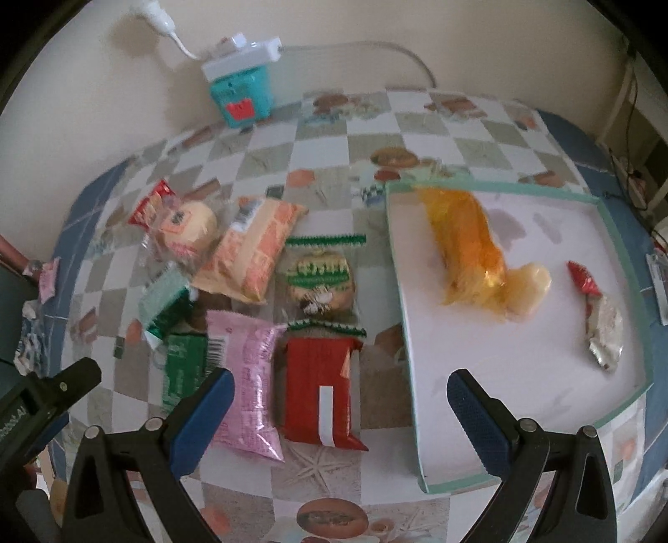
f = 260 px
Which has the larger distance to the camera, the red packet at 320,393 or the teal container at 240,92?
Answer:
The teal container is the farther one.
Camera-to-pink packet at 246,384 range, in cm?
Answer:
That's 14.7 centimeters.
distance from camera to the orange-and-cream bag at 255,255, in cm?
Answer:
Maybe 18.3 centimeters.
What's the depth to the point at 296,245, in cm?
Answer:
20.7 centimeters, roughly.
